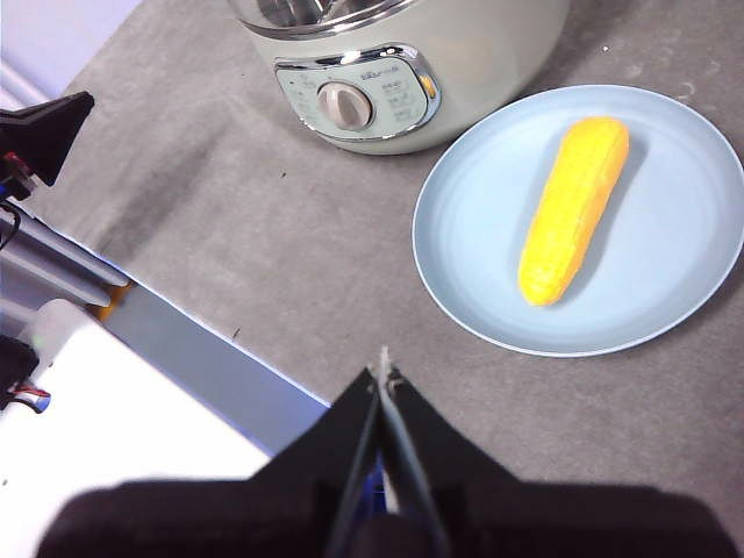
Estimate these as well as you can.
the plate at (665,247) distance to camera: 31.5 cm
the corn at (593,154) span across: 3.6 cm
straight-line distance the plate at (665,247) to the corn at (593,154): 7.0 cm
